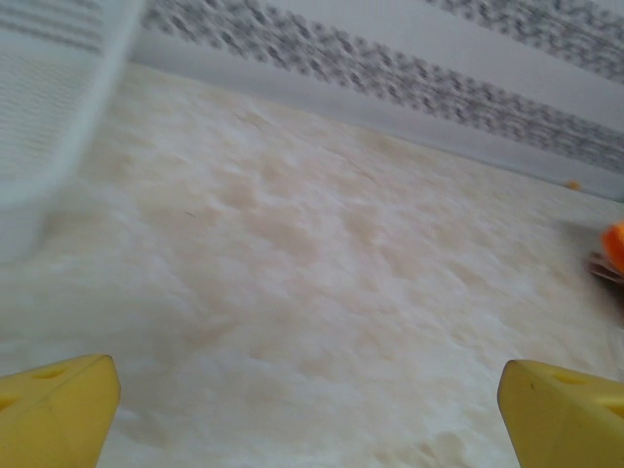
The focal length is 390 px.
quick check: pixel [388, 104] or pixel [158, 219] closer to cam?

pixel [158, 219]

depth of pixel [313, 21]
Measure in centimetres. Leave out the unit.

47.5

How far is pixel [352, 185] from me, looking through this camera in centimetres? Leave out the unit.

45.5

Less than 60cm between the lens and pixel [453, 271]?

Yes.

